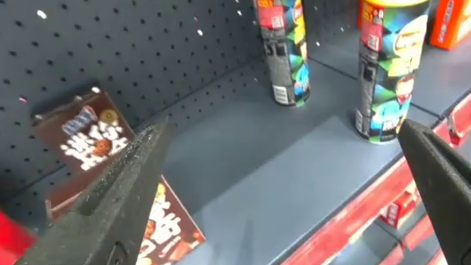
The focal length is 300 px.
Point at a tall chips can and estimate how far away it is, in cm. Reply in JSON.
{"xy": [275, 9], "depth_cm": 38.6}
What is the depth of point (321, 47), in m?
0.643
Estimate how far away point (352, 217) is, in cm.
36.7
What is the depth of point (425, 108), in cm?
45.9
